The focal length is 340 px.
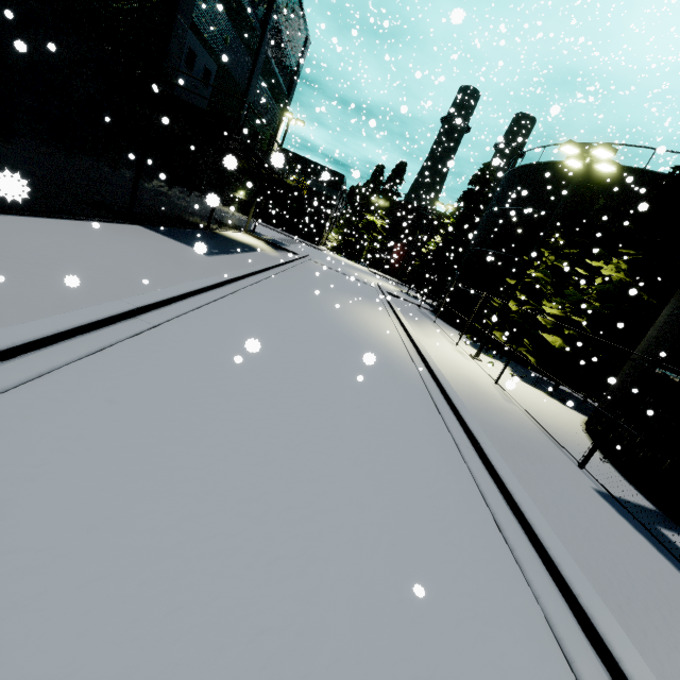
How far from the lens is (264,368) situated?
22.5 ft

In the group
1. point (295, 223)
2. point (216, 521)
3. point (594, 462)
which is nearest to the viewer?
point (216, 521)

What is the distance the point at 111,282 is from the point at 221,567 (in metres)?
7.86

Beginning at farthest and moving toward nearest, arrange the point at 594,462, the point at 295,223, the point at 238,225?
the point at 295,223 > the point at 238,225 > the point at 594,462

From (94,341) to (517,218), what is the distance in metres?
25.1

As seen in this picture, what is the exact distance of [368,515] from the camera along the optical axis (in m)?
4.21

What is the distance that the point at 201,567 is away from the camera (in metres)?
2.88

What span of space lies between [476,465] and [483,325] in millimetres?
18777

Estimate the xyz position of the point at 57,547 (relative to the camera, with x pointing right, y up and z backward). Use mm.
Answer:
(-2155, -1587, -2598)

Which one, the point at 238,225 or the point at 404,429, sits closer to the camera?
the point at 404,429

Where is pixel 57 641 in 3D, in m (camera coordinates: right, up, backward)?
(-1.77, -1.89, -2.14)

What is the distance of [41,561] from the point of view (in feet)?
8.12

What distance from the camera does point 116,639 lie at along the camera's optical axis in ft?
7.39

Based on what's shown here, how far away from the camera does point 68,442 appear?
3475mm

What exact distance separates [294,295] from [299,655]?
41.4 feet

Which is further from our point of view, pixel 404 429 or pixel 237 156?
pixel 237 156

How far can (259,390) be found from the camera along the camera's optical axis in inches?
236

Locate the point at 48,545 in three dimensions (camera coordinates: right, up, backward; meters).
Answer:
(-2.22, -1.56, -2.58)

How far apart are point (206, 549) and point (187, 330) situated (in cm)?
492

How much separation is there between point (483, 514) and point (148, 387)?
5352mm

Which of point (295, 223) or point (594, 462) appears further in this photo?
point (295, 223)

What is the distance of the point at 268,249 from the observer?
1039 inches

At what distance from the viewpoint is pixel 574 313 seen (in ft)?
53.1
